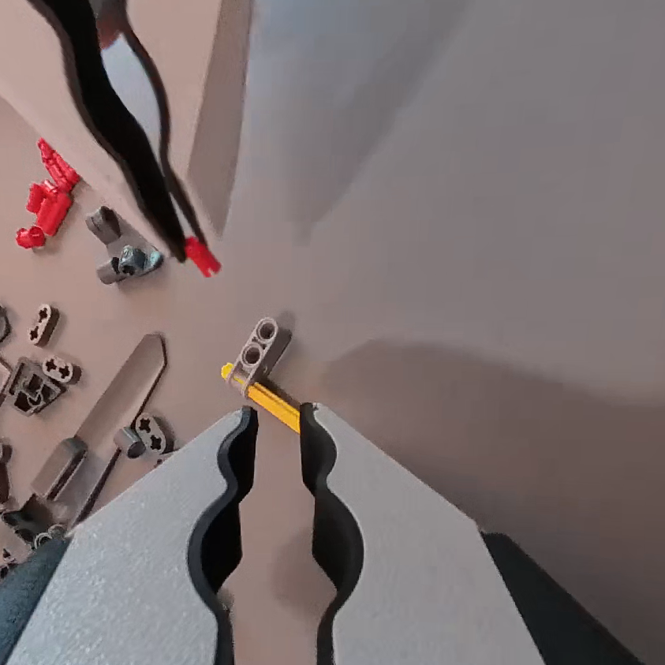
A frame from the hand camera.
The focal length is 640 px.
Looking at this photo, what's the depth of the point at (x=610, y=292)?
In this image, the depth of the point at (x=610, y=292) is roughly 6.3 in.
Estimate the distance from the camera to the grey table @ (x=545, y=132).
Looking through the camera, the grey table @ (x=545, y=132) is about 7.0 in away.
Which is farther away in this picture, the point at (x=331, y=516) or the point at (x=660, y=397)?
Of the point at (x=331, y=516) and the point at (x=660, y=397), the one farther from the camera is the point at (x=660, y=397).
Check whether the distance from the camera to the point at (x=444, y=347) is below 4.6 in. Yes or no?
no
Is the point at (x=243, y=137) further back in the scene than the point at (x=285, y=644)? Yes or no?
yes
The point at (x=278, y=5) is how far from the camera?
From where the picture was taken, the point at (x=278, y=5) is about 9.0 in away.
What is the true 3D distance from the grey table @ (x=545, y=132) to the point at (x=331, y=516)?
Straight-line distance, the grey table @ (x=545, y=132) to the point at (x=331, y=516): 4.8 in.
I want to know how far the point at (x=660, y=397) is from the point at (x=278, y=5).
The point at (x=278, y=5) lies at a distance from the point at (x=660, y=397) of about 6.6 in.
